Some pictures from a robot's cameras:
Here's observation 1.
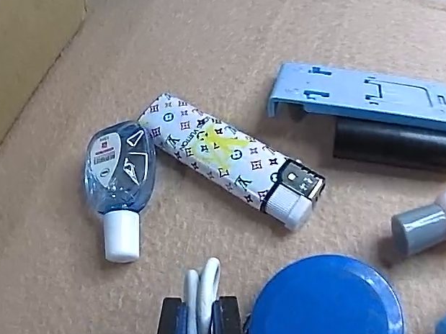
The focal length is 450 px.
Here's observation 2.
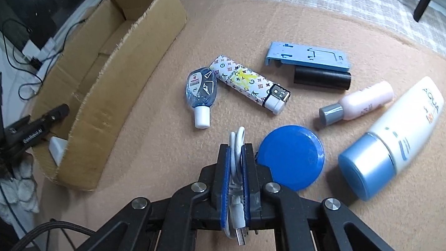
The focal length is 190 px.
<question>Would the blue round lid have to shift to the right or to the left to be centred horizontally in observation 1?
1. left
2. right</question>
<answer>1. left</answer>
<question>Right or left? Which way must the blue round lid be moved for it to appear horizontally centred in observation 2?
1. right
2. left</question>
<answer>2. left</answer>
